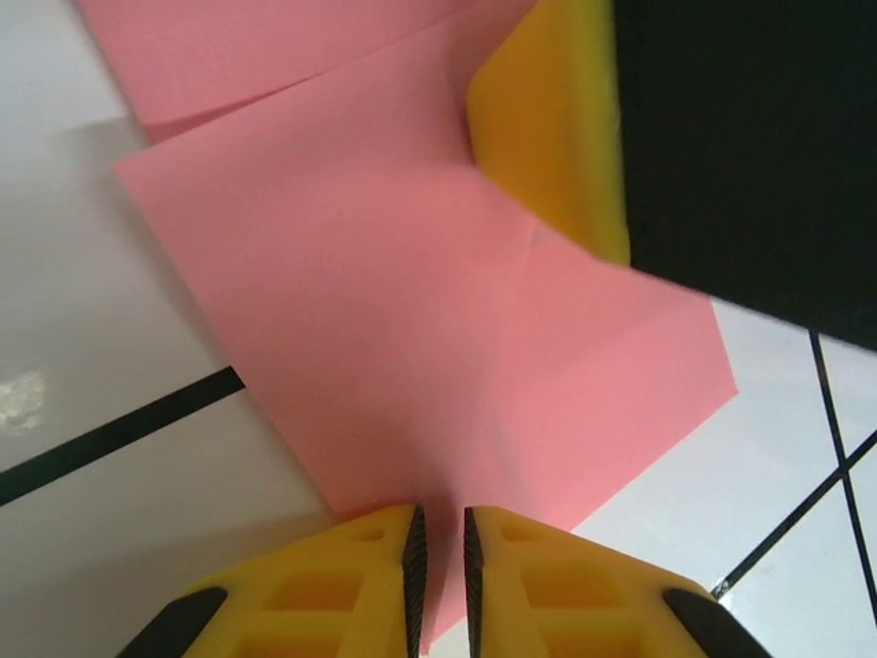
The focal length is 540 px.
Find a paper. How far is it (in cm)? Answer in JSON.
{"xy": [425, 343], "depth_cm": 9.4}
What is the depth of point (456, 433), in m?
0.098
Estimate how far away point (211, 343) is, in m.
0.079
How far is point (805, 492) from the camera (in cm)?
14.7
